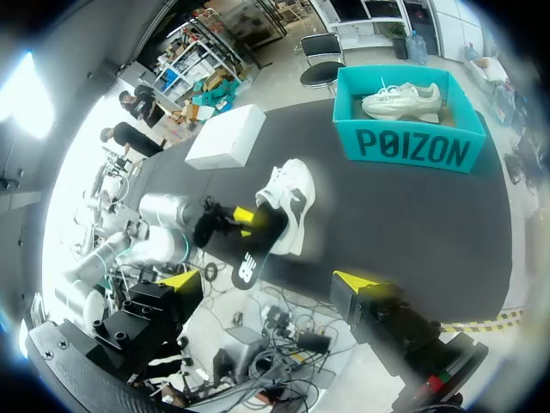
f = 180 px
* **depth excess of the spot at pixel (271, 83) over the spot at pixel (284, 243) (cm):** 201
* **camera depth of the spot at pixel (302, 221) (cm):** 47
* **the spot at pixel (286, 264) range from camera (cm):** 48
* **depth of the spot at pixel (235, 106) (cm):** 273
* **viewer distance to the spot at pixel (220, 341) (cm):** 132
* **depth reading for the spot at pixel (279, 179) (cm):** 50
